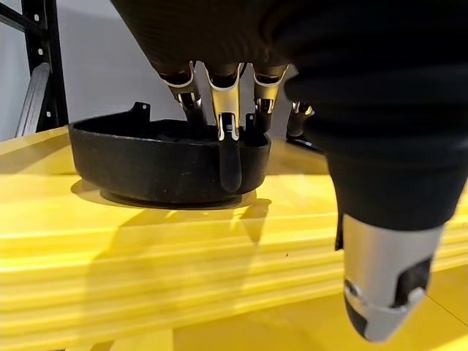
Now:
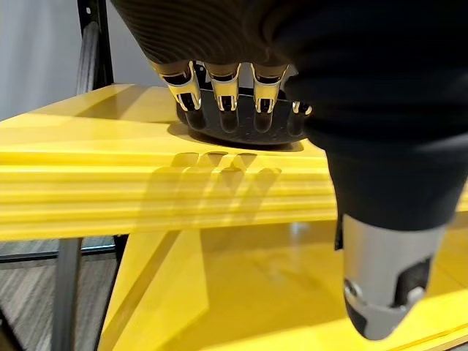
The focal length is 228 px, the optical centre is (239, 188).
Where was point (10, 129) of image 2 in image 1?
out of view
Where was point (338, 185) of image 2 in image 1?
on the gripper
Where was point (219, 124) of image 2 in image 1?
[127, 171]
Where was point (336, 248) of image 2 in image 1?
on the gripper
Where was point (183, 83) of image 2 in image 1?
on the gripper
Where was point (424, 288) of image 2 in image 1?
on the gripper
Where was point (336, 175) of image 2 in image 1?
on the gripper
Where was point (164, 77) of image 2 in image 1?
on the gripper
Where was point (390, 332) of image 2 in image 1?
on the gripper
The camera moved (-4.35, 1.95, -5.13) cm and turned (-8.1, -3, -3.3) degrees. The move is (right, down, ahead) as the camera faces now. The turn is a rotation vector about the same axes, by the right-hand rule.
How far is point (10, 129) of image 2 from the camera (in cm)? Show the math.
In image 1: out of view, so can't triangulate
Depth ≈ 16.5 cm
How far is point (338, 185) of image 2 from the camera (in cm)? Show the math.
In image 1: it moves with the camera, so can't triangulate
Depth ≈ 6.7 cm
